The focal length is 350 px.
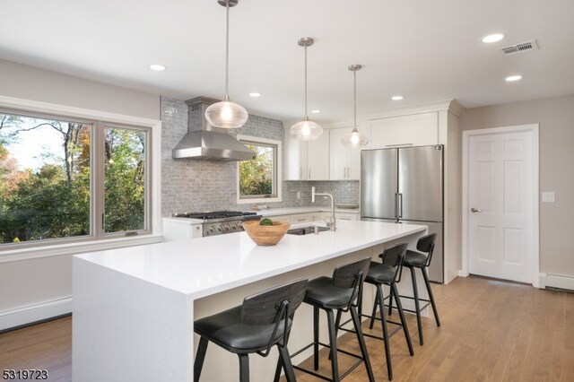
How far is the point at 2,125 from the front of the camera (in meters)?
3.18

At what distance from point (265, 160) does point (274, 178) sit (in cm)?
37

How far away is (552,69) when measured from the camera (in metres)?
3.33

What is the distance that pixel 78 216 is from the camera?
12.1 ft

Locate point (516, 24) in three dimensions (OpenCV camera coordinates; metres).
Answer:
(1.58, -1.14, 2.42)

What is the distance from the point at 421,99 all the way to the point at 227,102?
121 inches

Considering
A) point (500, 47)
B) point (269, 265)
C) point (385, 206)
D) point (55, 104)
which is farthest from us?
point (385, 206)

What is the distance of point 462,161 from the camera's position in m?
5.04

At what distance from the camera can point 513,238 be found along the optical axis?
15.5ft

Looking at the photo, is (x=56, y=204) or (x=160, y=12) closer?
(x=160, y=12)

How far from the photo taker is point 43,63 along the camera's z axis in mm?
3150

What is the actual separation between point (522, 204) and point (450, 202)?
913mm

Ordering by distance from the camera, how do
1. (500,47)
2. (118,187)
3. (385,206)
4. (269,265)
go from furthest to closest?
(385,206) → (118,187) → (500,47) → (269,265)

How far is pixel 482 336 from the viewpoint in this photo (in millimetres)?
3020

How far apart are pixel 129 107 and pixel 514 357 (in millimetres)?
4326

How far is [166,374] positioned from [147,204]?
3.08 metres

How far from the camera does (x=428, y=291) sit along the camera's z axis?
3.27m

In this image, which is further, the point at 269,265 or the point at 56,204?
the point at 56,204

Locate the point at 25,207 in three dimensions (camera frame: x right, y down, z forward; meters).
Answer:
(-2.47, 0.16, 3.32)

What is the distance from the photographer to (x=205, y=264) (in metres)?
1.80

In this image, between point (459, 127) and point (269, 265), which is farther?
point (459, 127)

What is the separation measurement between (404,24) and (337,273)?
5.71ft

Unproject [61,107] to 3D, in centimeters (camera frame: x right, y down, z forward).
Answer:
(-221, -82, 344)
